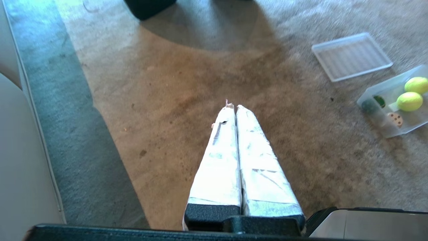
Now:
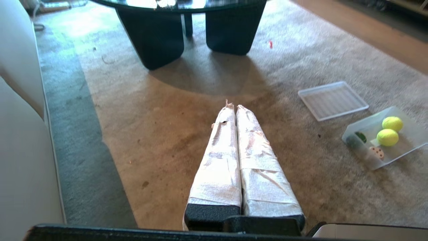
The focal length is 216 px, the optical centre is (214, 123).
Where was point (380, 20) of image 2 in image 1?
out of view
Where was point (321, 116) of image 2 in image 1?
[336, 76]
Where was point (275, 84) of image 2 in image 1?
[285, 37]
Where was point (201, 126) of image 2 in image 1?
[201, 88]
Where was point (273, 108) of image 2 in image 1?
[281, 66]
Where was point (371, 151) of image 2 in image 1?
[389, 117]
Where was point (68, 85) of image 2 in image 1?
[48, 39]
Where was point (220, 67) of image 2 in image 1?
[223, 16]
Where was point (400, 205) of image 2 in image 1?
[411, 175]
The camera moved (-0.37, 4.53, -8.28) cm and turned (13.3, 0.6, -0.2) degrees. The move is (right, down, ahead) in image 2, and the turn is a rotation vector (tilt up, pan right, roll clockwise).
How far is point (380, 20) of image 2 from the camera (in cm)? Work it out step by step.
Match in image 1: out of view, so can't triangulate
Estimated depth ~ 146.9 cm
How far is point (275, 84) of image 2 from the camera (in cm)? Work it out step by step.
Match in image 1: (285, 37)
Lens distortion: small
Corrected for the turn = (285, 37) rotated by (-13.3, -0.6, 0.2) degrees = (278, 91)
Parallax in y = 91 - 84 = 7 px, too small to triangulate
Estimated depth ~ 106.1 cm
